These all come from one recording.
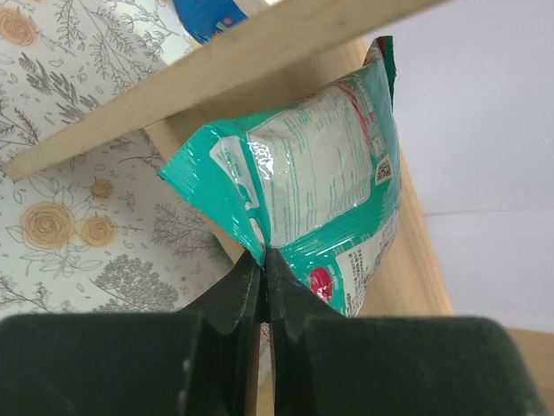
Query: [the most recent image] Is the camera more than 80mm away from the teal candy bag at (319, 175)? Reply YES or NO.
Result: YES
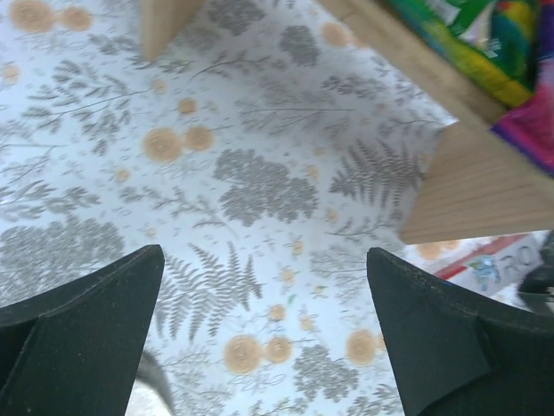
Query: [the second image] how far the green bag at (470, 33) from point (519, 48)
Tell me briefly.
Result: My estimate is 37mm.
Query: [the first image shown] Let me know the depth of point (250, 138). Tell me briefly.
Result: About 126mm from the camera.
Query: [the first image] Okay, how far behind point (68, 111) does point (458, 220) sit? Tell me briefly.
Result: 572mm more distance.
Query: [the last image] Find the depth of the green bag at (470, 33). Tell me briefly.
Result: I'd estimate 222mm.
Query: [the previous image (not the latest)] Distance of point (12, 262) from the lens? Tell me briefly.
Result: About 260mm.
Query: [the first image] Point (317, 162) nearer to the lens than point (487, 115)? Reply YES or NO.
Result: YES
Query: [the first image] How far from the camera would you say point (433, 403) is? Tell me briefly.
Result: The depth is 29mm.
